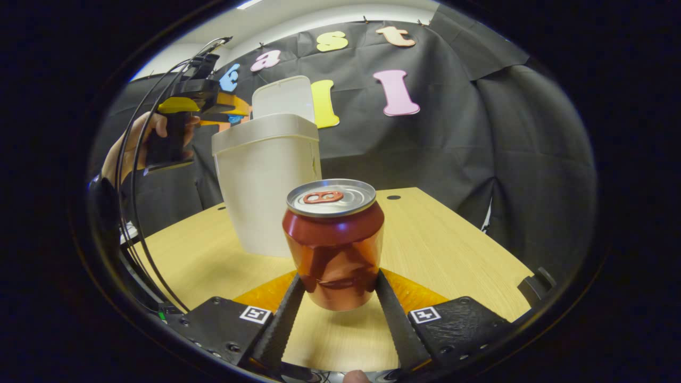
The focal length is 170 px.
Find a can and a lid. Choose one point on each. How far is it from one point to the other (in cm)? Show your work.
Can: at (332, 224), depth ~ 8.2 cm
Lid: at (337, 197), depth ~ 9.4 cm
Difference in the image plane ~ 1.5 cm
Depth difference = 9.4 - 8.2 = 1.2 cm
Total distance = sqrt(difference in the image plane**2 + depth difference**2) = sqrt(1.5**2 + 1.2**2) = 1.9 cm
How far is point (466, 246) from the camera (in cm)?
24.8
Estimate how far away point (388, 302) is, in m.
0.090
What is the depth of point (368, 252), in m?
0.091
